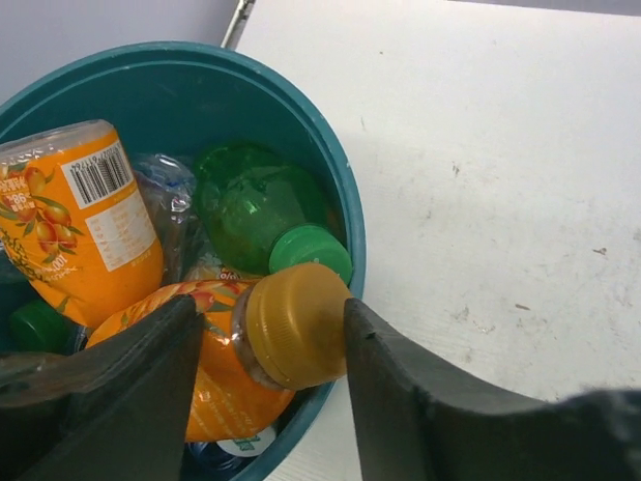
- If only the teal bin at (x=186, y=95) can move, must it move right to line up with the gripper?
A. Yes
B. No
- A
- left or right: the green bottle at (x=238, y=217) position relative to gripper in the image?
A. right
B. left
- B
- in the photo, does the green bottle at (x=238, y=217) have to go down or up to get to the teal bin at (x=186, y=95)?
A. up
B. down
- A
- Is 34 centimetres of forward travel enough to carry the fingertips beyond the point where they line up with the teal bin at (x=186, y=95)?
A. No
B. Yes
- B
